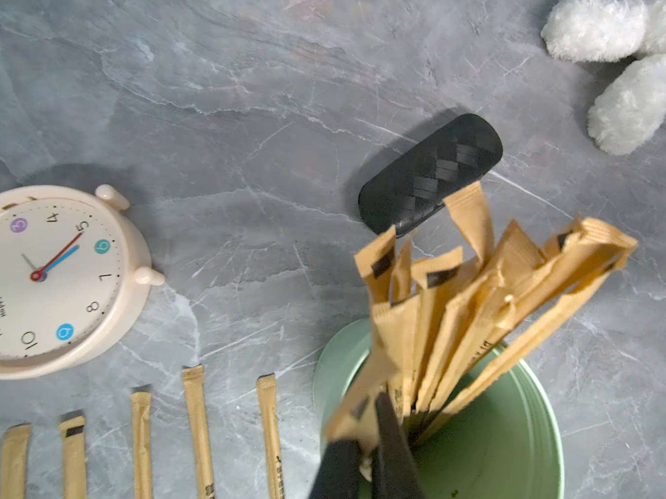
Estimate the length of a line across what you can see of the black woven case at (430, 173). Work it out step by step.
Physical size ≈ 15.8 cm
Opposite edges: (365, 224), (492, 127)
Size in the image = sqrt((492 - 365)^2 + (224 - 127)^2) = 160 px
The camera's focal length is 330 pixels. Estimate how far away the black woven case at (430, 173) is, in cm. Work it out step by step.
Distance = focal length * physical size / size in the image = 330 * 15.8 / 160 = 32.6 cm
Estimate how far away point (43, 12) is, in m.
0.32
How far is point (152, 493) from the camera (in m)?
0.24
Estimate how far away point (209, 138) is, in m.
0.31
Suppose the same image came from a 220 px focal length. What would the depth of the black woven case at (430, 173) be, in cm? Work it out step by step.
Distance = focal length * physical size / size in the image = 220 * 15.8 / 160 = 21.7 cm
